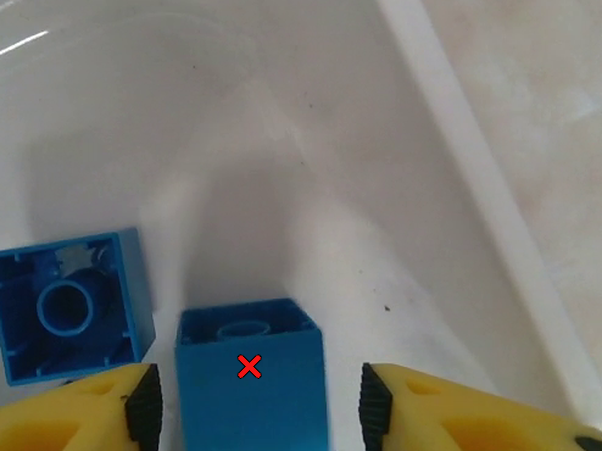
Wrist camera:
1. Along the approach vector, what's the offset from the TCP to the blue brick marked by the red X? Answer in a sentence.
Only counting the approach direction, the blue brick marked by the red X is forward of the fingertip plane by 0.3 inches.
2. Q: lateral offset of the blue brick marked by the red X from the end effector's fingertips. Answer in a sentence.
The off-center distance of the blue brick marked by the red X from the gripper centerline is 0.1 inches left.
